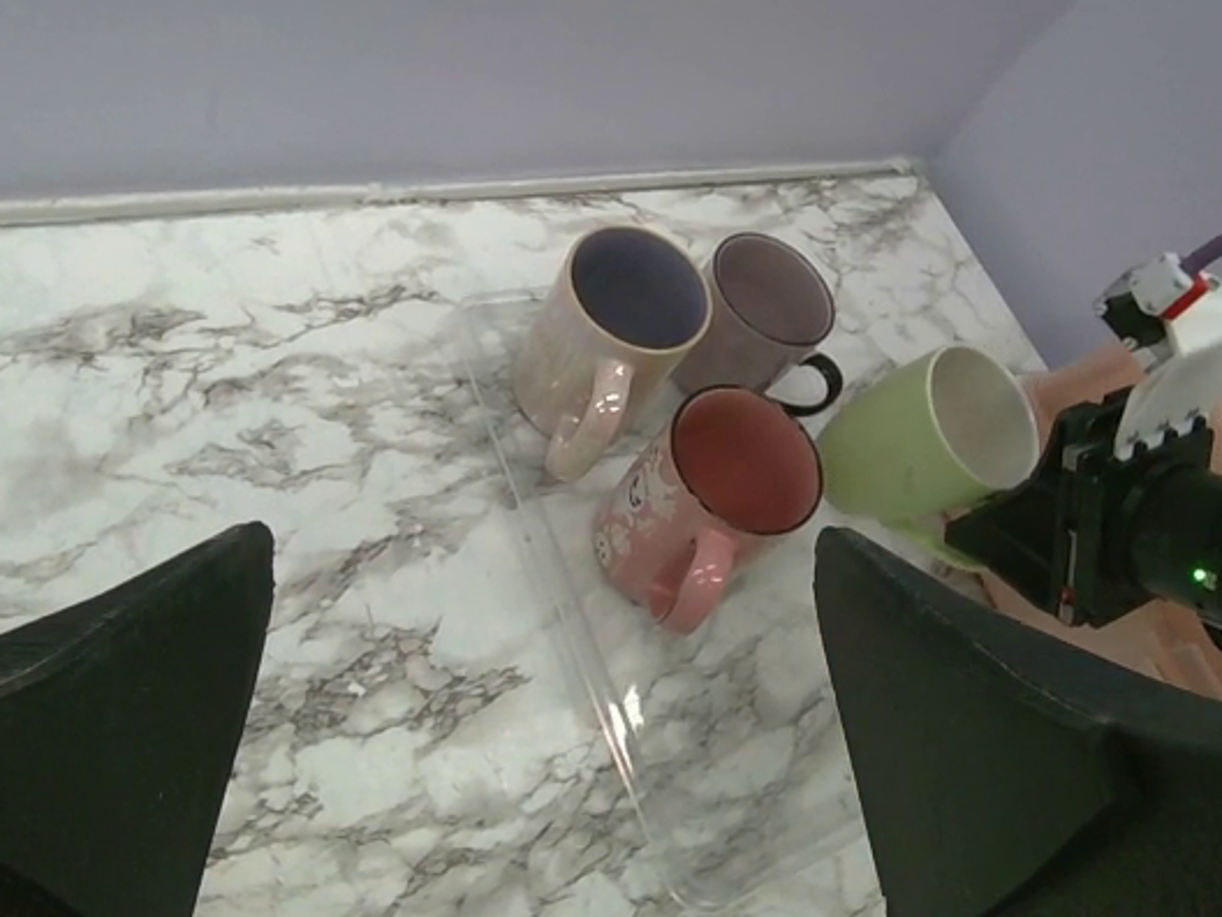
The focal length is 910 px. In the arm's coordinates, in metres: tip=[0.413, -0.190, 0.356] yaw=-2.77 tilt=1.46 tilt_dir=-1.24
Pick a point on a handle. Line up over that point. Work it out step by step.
Handle: at (579, 443)
Going straight down, the gripper lands at: (311, 852)
Offset right in the image ≈ 0.100 m
Offset up in the image ≈ 0.196 m
Image right, in the arm's axes = (cos(yaw), sin(yaw)) = (cos(-2.77), sin(-2.77)) = (-0.932, -0.363)
Image up, in the arm's axes = (-sin(yaw), cos(yaw)) = (0.363, -0.932)
Move = offset right * image right + offset up * image up = 0.100 * (-0.932, -0.363) + 0.196 * (0.363, -0.932) = (-0.022, -0.219) m
Target = tip + move = (0.413, -0.190) + (-0.022, -0.219) = (0.391, -0.409) m
Distance to move = sqrt((-0.022)^2 + (-0.219)^2) = 0.220 m
Already lined up (within 0.02 m)? 0.220 >= 0.02, so no
